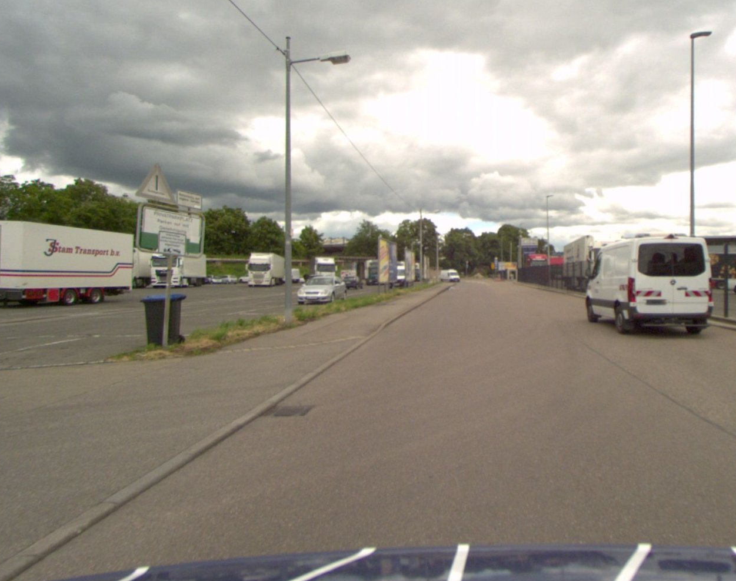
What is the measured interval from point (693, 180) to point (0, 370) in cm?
1878

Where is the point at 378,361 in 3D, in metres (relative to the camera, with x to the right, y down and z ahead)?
(0.34, 1.40, 10.78)

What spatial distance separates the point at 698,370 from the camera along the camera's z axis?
7778 mm

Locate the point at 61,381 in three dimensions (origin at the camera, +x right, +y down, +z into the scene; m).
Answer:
(-4.44, 1.36, 9.14)

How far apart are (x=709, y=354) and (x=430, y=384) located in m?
5.61

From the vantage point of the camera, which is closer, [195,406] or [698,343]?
[195,406]

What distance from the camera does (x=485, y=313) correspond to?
2069cm

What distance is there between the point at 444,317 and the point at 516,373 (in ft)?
35.6

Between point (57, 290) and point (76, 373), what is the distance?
72.7 ft

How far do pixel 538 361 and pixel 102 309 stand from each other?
2571 centimetres

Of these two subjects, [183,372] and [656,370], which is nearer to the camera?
[656,370]

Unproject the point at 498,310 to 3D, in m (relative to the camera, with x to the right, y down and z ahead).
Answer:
(5.68, 0.83, 21.85)

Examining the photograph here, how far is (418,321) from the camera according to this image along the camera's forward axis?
59.1 ft

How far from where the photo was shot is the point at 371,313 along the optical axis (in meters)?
20.3

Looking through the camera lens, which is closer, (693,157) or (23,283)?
(693,157)

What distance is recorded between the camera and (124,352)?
12144 mm

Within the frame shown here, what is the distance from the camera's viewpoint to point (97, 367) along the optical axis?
10421mm

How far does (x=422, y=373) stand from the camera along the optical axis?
9.21 m

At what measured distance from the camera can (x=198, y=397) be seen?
804cm

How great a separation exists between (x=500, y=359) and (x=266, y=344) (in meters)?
5.53

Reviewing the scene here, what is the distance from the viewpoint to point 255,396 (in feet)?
26.4

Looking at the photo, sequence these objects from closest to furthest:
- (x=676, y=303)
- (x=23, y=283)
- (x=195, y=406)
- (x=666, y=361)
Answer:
(x=195, y=406), (x=666, y=361), (x=676, y=303), (x=23, y=283)

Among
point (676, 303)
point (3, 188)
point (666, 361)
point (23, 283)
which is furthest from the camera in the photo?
point (3, 188)
